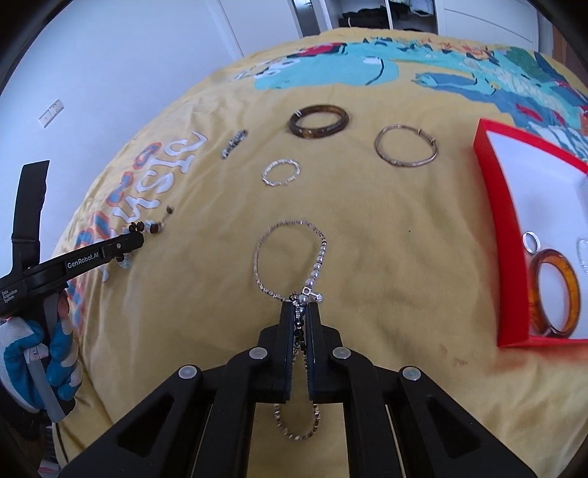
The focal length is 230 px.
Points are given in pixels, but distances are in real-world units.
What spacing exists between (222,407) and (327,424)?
87mm

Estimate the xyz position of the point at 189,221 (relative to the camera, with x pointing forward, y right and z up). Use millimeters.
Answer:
(217, -115, 31)

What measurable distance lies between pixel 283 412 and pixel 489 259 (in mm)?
171

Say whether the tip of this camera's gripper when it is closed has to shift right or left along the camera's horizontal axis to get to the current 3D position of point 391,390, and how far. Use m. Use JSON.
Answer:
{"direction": "right", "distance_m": 0.030}

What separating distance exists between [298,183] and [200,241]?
10.6 cm

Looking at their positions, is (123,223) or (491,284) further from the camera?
(123,223)

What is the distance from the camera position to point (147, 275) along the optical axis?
19.2 cm

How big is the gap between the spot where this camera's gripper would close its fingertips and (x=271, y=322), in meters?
0.026

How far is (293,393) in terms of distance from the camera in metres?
0.117

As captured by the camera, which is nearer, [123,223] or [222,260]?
[222,260]

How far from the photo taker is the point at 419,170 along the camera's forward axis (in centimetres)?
17.9

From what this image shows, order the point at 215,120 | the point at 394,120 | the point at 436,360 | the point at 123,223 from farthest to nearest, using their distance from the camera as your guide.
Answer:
the point at 215,120
the point at 123,223
the point at 394,120
the point at 436,360

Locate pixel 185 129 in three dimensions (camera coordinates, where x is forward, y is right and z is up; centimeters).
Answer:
(36.1, -22.5, 24.0)

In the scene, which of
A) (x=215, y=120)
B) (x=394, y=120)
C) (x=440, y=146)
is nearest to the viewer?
(x=440, y=146)

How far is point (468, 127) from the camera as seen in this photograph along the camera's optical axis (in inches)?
7.38

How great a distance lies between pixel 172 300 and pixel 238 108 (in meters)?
0.351

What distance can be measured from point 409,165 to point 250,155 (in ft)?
0.592

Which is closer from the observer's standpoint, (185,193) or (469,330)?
(469,330)

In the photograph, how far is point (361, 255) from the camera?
0.152 meters

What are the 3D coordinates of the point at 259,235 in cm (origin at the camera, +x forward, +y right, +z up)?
(18.3, -3.2, 1.3)

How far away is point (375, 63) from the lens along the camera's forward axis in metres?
0.344

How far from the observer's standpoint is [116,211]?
0.270 meters

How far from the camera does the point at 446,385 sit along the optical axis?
0.093 m

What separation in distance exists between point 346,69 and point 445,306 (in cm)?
46.2

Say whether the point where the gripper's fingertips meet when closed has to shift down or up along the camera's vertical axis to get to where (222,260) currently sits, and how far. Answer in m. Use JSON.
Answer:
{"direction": "up", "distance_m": 0.029}

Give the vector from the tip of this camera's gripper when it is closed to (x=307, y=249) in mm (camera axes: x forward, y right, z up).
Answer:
(36, 5, 38)

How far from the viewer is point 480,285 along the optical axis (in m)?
0.115
